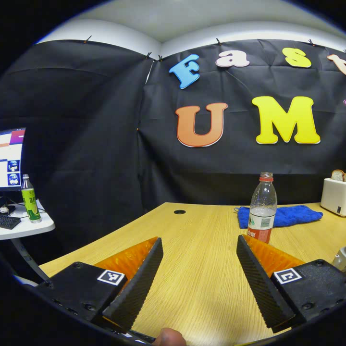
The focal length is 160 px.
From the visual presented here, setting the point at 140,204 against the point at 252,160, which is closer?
the point at 252,160

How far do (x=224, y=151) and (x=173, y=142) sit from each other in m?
0.28

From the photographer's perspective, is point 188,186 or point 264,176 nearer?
point 264,176

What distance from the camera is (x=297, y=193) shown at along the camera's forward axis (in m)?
0.56

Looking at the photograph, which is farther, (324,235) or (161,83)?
(161,83)

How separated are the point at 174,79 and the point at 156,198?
35.16 inches

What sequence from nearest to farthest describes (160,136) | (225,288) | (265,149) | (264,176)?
(225,288) < (264,176) < (265,149) < (160,136)

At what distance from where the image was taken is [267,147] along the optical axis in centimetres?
61.0

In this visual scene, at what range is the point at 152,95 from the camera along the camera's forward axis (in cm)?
91.4

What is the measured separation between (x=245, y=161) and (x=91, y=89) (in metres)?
1.02

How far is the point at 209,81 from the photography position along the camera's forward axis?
2.404ft

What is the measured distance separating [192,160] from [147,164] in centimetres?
29.5

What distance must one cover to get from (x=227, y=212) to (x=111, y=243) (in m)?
0.46

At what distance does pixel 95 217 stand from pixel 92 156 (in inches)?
14.65

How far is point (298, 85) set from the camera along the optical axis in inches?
19.48

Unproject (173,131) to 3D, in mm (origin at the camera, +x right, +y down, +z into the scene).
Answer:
(-2, -259, 821)

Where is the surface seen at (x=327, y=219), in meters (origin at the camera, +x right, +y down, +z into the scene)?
(0.516, 0.182, 0.298)

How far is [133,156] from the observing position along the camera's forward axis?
36.75 inches

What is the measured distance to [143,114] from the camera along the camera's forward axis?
0.93 meters

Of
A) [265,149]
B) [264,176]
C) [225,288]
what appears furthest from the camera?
[265,149]

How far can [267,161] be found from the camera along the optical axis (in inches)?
24.02

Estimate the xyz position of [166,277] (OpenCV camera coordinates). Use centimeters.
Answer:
(-2.4, 21.3, 21.9)

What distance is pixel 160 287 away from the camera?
18.9 cm
